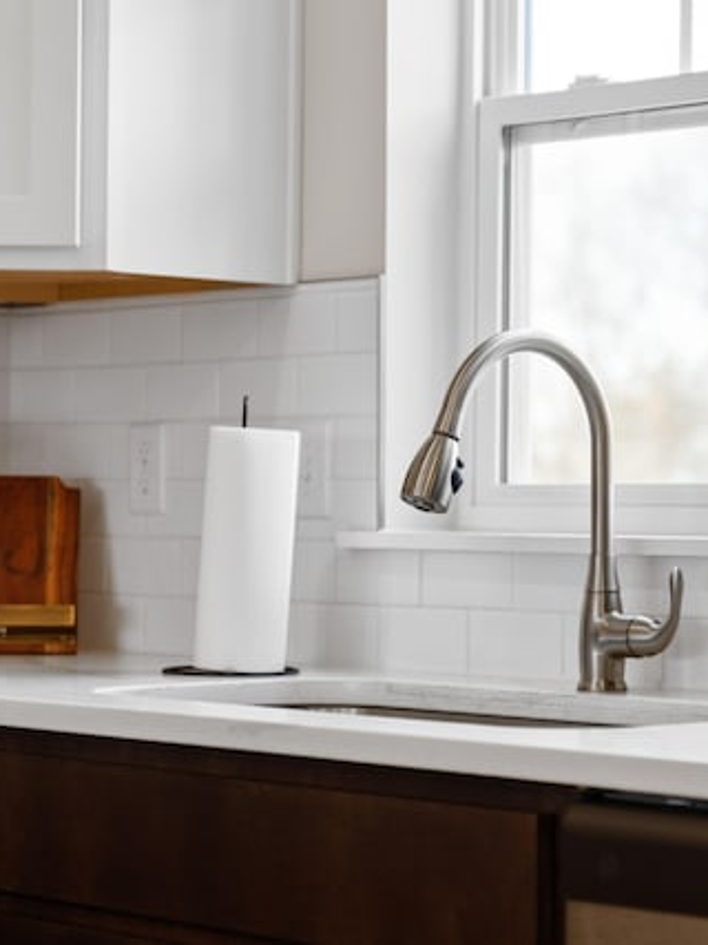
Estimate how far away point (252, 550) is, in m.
2.80
